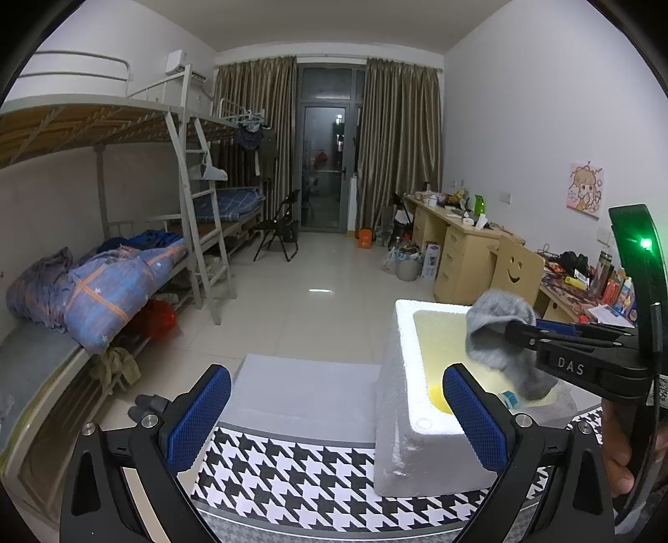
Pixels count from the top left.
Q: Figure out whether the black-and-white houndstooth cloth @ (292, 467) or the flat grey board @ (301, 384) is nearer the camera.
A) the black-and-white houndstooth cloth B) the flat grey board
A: A) the black-and-white houndstooth cloth
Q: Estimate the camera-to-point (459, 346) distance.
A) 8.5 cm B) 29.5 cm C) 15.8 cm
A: B) 29.5 cm
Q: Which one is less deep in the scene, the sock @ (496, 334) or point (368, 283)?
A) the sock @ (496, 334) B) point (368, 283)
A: A) the sock @ (496, 334)
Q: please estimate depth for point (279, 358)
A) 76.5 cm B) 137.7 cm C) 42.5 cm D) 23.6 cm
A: C) 42.5 cm
